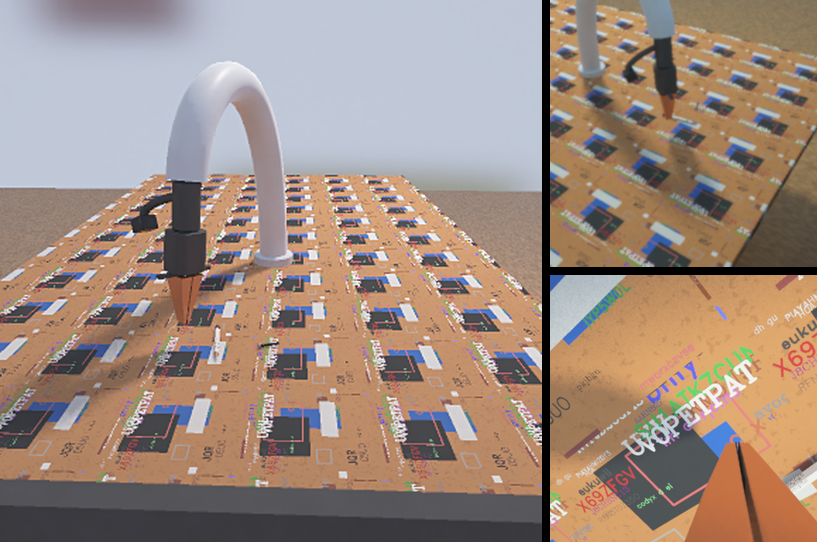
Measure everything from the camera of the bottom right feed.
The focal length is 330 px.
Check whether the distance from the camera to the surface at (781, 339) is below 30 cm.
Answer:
yes
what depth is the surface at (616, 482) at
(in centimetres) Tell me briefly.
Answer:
Looking through the camera, the surface at (616, 482) is about 21.9 cm away.
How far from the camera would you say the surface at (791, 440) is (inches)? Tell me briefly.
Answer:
The camera sees the surface at (791, 440) at a depth of 7.3 in.
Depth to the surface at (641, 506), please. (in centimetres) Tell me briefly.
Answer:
The surface at (641, 506) appears at a camera distance of 22.3 cm.
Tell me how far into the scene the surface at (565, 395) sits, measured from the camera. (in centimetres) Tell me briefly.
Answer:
From the viewpoint of this photo, the surface at (565, 395) is 19.9 cm away.
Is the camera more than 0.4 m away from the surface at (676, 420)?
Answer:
no
